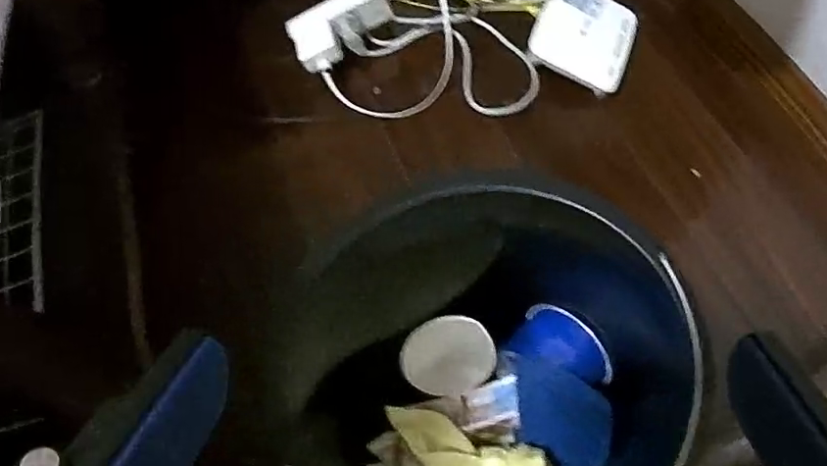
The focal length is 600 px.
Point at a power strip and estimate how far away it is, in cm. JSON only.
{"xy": [337, 22], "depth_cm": 72.7}
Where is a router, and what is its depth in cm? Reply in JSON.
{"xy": [584, 35], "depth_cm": 71.4}
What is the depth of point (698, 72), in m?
0.727
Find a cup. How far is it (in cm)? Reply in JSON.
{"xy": [556, 349], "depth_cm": 43.8}
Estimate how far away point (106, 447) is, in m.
0.067
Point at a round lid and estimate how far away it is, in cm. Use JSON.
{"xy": [451, 353], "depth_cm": 45.8}
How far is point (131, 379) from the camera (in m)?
0.433
